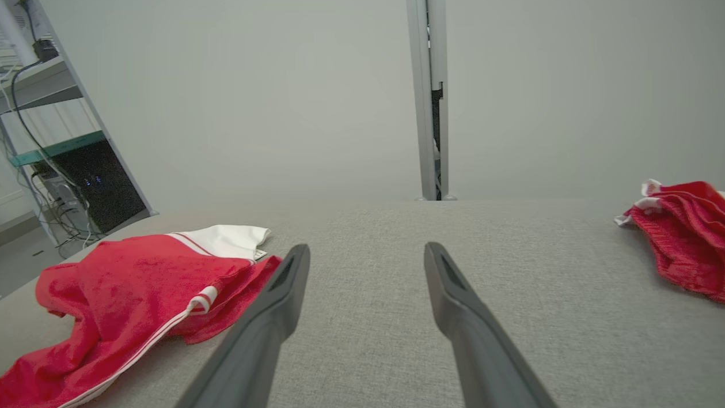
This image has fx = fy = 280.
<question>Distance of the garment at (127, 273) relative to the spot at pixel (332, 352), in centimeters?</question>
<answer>18.7 cm</answer>
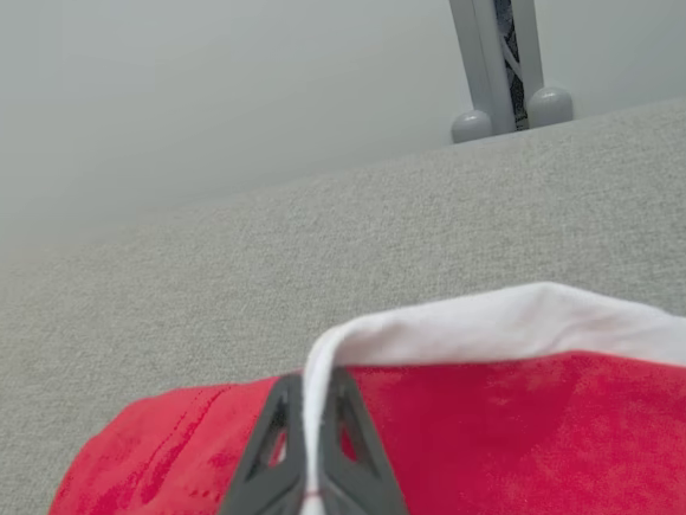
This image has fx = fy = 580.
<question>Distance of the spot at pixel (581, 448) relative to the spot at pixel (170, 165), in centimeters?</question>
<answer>61.5 cm</answer>
